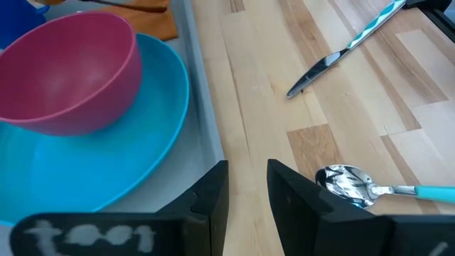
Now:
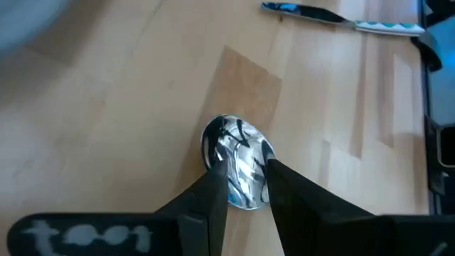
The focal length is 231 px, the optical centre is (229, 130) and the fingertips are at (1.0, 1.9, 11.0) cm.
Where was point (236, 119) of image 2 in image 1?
[325, 168]
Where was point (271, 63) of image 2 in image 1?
[315, 119]
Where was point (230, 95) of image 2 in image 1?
[307, 155]
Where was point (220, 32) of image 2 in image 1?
[278, 128]
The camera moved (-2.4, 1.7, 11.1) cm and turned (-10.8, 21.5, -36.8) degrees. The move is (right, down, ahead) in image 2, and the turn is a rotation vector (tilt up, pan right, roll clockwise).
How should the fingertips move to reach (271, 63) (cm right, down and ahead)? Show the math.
Same point in image 1: (315, 119)
Lens distortion: small
Corrected for the turn = (315, 119) rotated by (10.8, -21.5, 36.8) degrees = (234, 104)
Parallax in y = 104 − 63 = 41 px
Pixels from centre = 104 − 130 = -26 px
Depth = (focal length × move down − pixels from centre × move ahead) / parallax = (231 × 1.7 − (-26) × 11.1) / 41 = (392.7 − (-288.6)) / 41 = 681.3 / 41 = 16.6 cm
Right of the camera = (x − centre x) × depth / focal length = (271 − 229) × 16.6 / 231 = 3.0 cm
Down from the camera = (y − centre y) × depth / focal length = (63 − 130) × 16.6 / 231 = -4.8 cm
From the fingertips = (right, down, depth) − fingertips = (3.0, -4.8, 16.6) − (1.0, 1.9, 11.0) = (2.0, -6.7, 5.6) cm
If I closed now, would that point be between the fingertips? no
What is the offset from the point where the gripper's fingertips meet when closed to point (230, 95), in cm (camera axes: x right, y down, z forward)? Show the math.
Same point in image 1: (307, 155)
Lens distortion: small
Corrected for the turn = (307, 155) rotated by (10.8, -21.5, 36.8) degrees = (207, 127)
Parallax in y = 127 − 95 = 32 px
Pixels from centre = 127 − 130 = -3 px
Depth = (focal length × move down − pixels from centre × move ahead) / parallax = (231 × 1.7 − (-3) × 11.1) / 32 = (392.7 − (-33.3)) / 32 = 426 / 32 = 13.3 cm
Right of the camera = (x − centre x) × depth / focal length = (230 − 229) × 13.3 / 231 = 0.1 cm
Down from the camera = (y − centre y) × depth / focal length = (95 − 130) × 13.3 / 231 = -2.0 cm
From the fingertips = (right, down, depth) − fingertips = (0.1, -2.0, 13.3) − (1.0, 1.9, 11.0) = (-0.9, -3.9, 2.3) cm
If I closed now, would that point be between the fingertips? no
